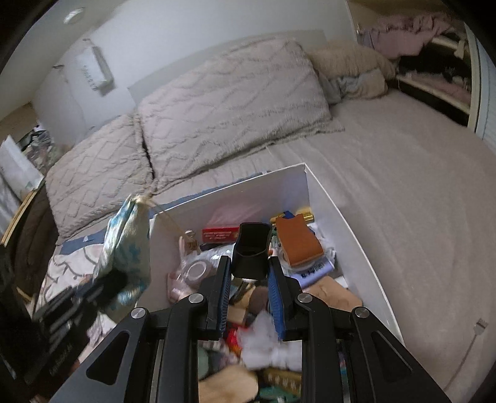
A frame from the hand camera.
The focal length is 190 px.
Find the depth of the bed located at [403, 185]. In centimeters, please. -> I'd say 31.1 centimeters.
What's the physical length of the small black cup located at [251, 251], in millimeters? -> Estimated 36 millimeters.
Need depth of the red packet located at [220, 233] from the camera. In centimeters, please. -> Somewhere near 28.0 centimeters.
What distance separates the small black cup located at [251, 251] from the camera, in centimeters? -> Close to 11.7 centimeters.
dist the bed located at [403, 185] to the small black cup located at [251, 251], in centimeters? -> Around 39.0 centimeters, point to point.
